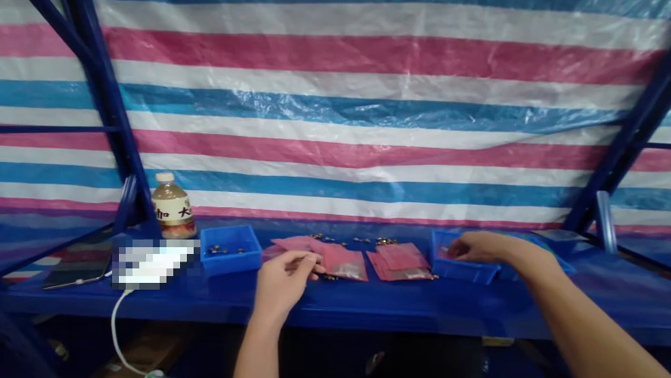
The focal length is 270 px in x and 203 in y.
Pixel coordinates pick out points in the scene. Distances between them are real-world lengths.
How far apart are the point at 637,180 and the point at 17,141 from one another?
1615 mm

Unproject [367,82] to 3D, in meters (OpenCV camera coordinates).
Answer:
(0.063, -0.289, 0.616)

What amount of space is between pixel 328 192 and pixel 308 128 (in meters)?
0.216

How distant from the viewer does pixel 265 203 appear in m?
0.723

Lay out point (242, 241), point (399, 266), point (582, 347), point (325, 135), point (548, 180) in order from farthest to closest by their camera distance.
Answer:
point (548, 180) → point (325, 135) → point (242, 241) → point (399, 266) → point (582, 347)

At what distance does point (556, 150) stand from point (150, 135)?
3.215ft

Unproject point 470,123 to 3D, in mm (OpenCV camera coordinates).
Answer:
(295, -183, 647)

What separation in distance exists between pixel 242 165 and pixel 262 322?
20.61 inches

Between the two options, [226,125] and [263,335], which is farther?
[226,125]

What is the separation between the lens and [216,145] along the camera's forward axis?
2.211 feet

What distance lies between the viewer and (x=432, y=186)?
706mm

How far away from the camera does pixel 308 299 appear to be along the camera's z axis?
408mm

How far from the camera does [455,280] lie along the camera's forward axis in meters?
0.441

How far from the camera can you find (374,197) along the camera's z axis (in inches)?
28.61

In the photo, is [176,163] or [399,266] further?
[176,163]

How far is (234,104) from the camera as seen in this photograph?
0.643 metres

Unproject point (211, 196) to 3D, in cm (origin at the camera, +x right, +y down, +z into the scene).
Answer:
(-35.0, 3.1, 73.4)

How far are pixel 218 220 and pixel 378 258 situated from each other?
0.491 m

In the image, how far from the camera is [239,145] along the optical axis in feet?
2.172

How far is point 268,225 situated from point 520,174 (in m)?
0.671

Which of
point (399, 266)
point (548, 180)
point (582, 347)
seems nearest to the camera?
point (582, 347)

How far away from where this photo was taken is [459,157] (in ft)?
2.275
